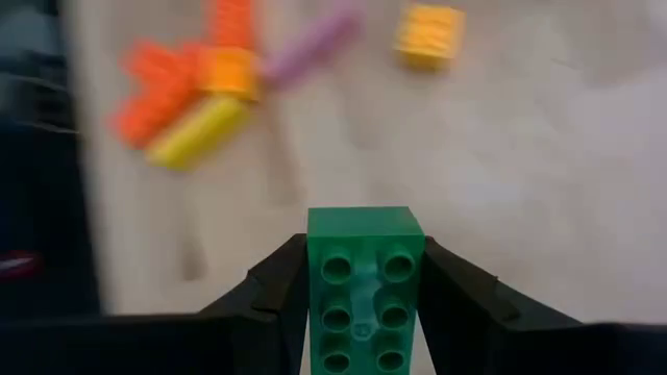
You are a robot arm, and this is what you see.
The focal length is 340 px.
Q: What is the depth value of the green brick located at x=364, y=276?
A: Maybe 3.6in.
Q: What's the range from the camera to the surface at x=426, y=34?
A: The depth is 8.2in.
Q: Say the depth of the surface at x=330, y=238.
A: About 3.4in.
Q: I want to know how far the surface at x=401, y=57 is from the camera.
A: 8.9in or so.
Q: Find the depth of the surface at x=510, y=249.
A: The depth is 7.8in.
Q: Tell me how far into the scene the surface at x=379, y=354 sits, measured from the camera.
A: That's 3.7in.
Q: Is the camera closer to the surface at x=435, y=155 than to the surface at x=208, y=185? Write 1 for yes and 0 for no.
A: 1
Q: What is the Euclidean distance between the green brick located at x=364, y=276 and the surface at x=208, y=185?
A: roughly 8.0in
